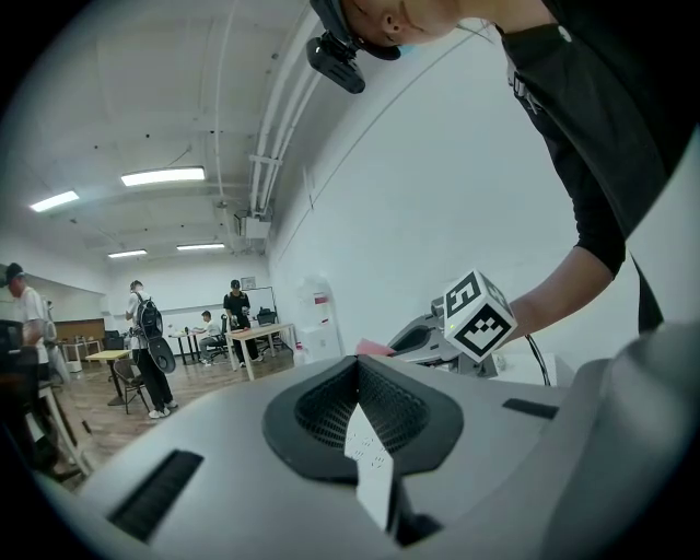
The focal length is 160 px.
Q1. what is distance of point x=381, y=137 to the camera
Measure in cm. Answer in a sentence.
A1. Point x=381, y=137 is at a depth of 86.0 centimeters.

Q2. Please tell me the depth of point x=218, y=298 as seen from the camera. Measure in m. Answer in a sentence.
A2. The distance from the camera to point x=218, y=298 is 4.007 meters.

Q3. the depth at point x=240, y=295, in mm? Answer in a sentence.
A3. Seen from the camera, point x=240, y=295 lies at a depth of 3024 millimeters.

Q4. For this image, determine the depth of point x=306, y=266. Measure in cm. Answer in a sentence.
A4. In camera coordinates, point x=306, y=266 has a depth of 205.9 centimeters.

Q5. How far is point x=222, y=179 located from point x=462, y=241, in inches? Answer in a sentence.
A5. The Euclidean distance from point x=222, y=179 to point x=462, y=241 measures 147.5 inches.

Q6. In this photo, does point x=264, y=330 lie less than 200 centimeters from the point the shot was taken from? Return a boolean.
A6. False

